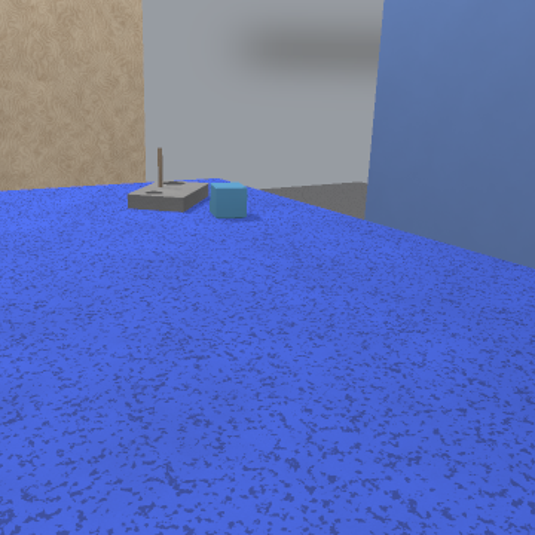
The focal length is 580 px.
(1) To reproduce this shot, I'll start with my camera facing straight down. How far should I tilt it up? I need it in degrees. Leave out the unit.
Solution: 73
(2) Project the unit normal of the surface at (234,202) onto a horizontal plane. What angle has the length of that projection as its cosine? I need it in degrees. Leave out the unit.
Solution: 0
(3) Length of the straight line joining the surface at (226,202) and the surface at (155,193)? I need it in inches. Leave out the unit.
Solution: 4.5
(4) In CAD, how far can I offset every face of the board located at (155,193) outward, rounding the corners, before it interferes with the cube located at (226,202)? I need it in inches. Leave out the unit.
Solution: 1.2
